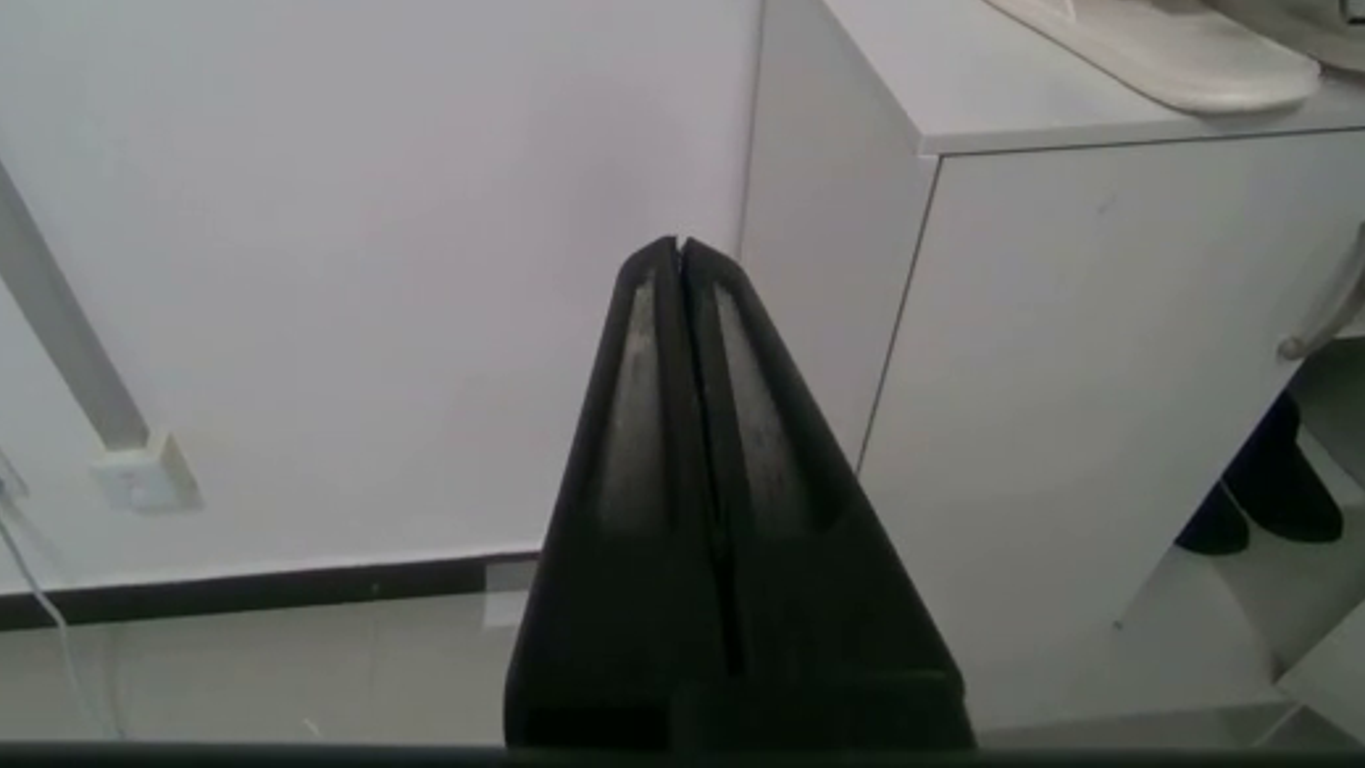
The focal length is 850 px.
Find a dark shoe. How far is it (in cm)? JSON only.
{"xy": [1271, 480], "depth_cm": 69.5}
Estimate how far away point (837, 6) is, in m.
0.44
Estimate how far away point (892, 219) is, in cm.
38.7
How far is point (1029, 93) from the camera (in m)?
0.36
